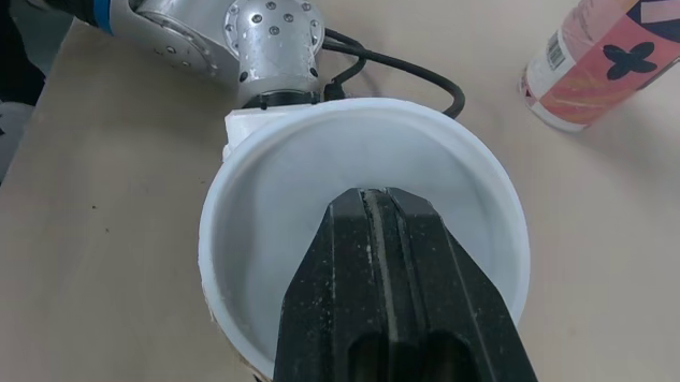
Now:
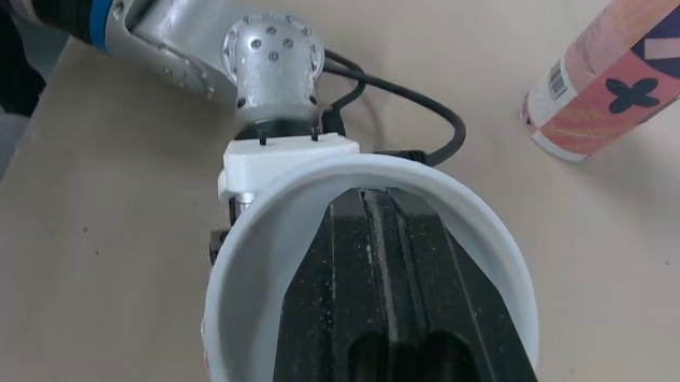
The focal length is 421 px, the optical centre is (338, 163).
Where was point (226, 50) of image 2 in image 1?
[227, 26]
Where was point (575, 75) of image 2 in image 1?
[573, 44]
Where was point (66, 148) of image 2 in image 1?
[72, 130]
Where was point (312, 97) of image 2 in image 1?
[312, 69]
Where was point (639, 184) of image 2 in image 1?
[639, 152]
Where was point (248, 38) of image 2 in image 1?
[249, 13]
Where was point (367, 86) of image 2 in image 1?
[368, 61]
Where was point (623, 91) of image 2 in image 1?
[620, 57]
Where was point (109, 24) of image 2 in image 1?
[112, 3]
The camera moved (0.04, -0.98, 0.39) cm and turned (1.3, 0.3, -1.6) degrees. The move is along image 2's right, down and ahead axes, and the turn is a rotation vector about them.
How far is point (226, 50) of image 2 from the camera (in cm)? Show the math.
Same point in image 1: (227, 26)
Lens distortion: small
Without the rotation = (227, 26) rotated by (-1.3, -0.3, 1.6) degrees = (229, 33)
Shift in y = 33 - 50 = -17 px
Pixels from centre = 33 - 163 = -130 px
Depth = (focal length × move down - pixels from centre × move ahead) / shift = (421 × (-0.98) - (-130) × 0.39) / (-17) = (-412.58 - (-50.7)) / (-17) = -361.88 / (-17) = 21.3 cm
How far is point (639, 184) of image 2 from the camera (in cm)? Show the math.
Same point in image 1: (639, 152)
Lens distortion: small
Without the rotation = (639, 152) rotated by (-1.3, -0.3, 1.6) degrees = (636, 170)
Shift in y = 170 - 184 = -14 px
Pixels from centre = 170 - 163 = 7 px
Depth = (focal length × move down - pixels from centre × move ahead) / shift = (421 × (-0.98) - 7 × 0.39) / (-14) = (-412.58 - 2.73) / (-14) = -415.31 / (-14) = 29.7 cm
